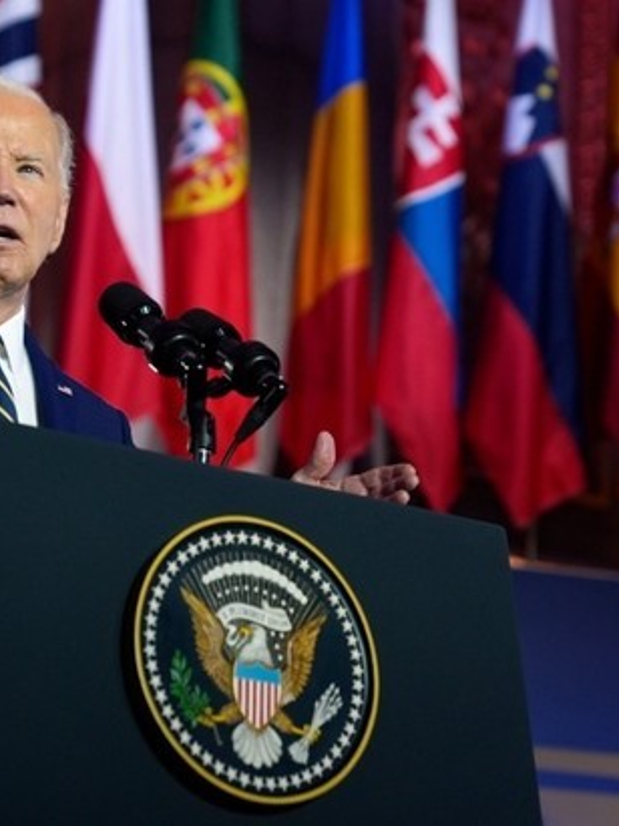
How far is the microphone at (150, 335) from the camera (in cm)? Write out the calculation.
Opposite edges: (106, 287), (192, 369)
Actual size across the line of sight ≈ 12.5 cm
Apparent size = sqrt((192 - 106)^2 + (369 - 287)^2) = 119 px
Focal length ≈ 1830 px
Depth = focal length * actual size / apparent size = 1830 * 12.5 / 119 = 192.2 cm
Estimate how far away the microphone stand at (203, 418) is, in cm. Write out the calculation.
Opposite edges: (203, 367), (203, 464)
Actual size across the line of sight ≈ 9.8 cm
Apparent size = 464 - 367 = 97 px
Depth = focal length * actual size / apparent size = 1830 * 9.8 / 97 = 184.9 cm
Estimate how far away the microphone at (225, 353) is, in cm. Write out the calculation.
Opposite edges: (177, 320), (288, 387)
Actual size across the line of sight ≈ 13.3 cm
Apparent size = sqrt((288 - 177)^2 + (387 - 320)^2) = 130 px
Depth = focal length * actual size / apparent size = 1830 * 13.3 / 130 = 187.2 cm
